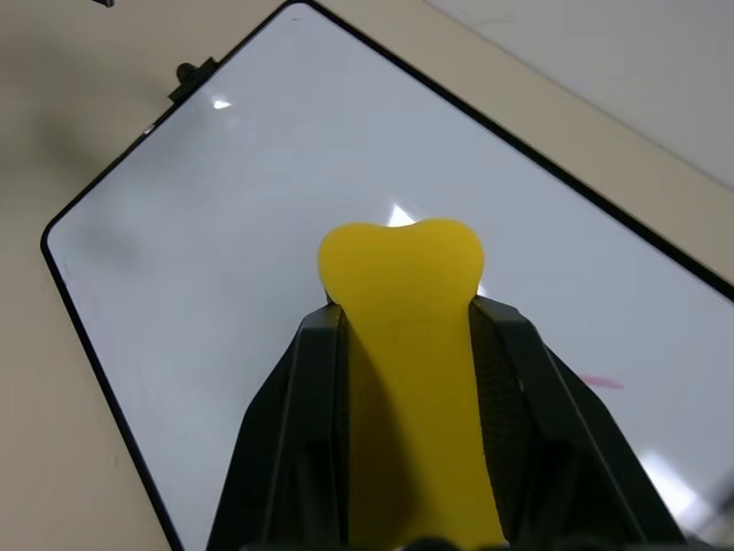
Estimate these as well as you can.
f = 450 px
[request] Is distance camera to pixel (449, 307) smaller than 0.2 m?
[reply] Yep.
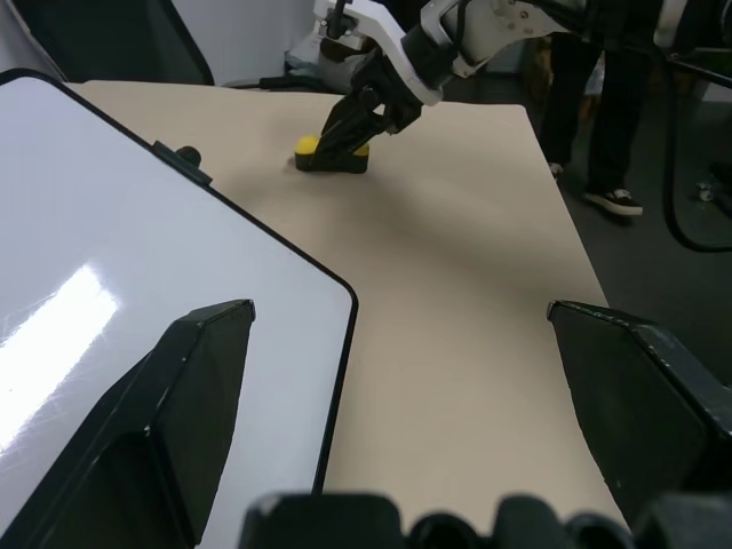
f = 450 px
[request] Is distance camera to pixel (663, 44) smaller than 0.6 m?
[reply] Yep.
